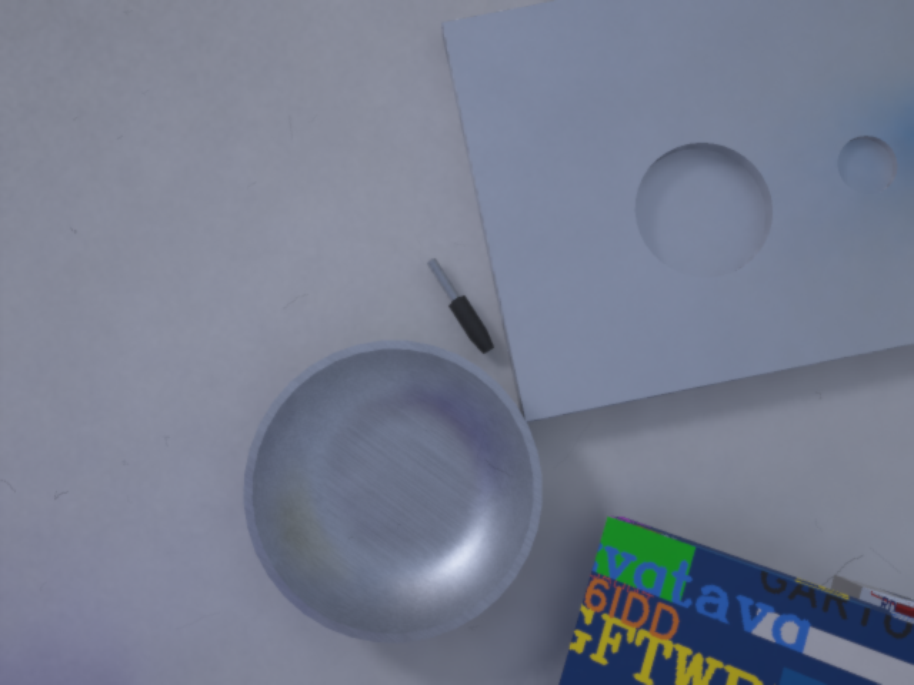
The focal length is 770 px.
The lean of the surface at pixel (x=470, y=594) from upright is 35°.
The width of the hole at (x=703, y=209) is 0.050 metres.
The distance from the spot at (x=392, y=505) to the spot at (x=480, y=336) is 0.069 metres.
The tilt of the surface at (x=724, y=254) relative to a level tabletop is 0°.
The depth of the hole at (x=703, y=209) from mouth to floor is 0.007 metres.
